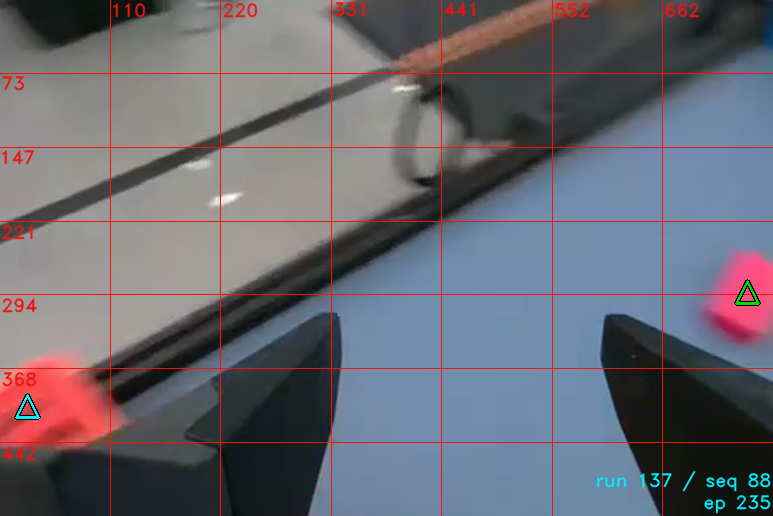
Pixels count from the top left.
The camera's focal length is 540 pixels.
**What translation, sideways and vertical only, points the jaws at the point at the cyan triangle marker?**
19.0 centimetres to the left / 9.5 centimetres down

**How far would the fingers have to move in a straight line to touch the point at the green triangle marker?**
29.9 centimetres

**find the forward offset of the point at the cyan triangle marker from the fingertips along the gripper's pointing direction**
10.5 centimetres

